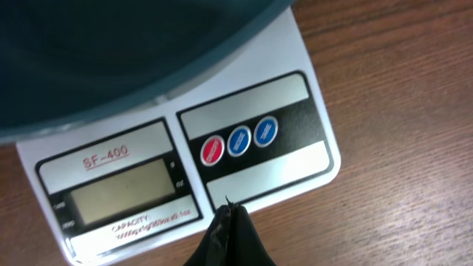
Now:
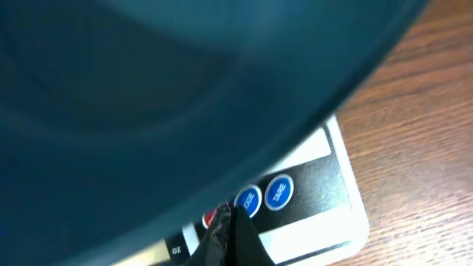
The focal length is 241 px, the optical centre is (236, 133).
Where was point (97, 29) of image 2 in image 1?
out of view
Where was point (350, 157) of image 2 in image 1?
[327, 104]
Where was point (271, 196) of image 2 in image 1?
[259, 134]
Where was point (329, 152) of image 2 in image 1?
[307, 97]
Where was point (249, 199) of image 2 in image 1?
[240, 138]
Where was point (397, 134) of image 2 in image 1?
[368, 85]
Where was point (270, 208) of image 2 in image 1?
[258, 145]
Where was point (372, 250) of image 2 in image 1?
[345, 182]
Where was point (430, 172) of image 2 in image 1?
[394, 116]
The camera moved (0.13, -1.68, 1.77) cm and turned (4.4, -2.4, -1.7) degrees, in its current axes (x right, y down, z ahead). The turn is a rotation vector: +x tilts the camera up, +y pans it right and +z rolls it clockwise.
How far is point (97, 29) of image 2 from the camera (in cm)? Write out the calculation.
In image 1: out of view, so can't triangulate
Depth by eye ≈ 10.8 cm
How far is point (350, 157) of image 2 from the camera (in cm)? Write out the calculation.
In image 1: (327, 104)
Lens distortion: small
Corrected for the turn = (327, 104) rotated by (-4.4, 2.4, 1.7) degrees = (339, 125)
Parallax in y = 125 - 157 = -32 px
Pixels from centre = 125 - 133 = -8 px
Depth = (focal length × move down - pixels from centre × move ahead) / parallax = (241 × (-1.68) - (-8) × 1.77) / (-32) = (-404.88 - (-14.16)) / (-32) = -390.72 / (-32) = 12.2 cm
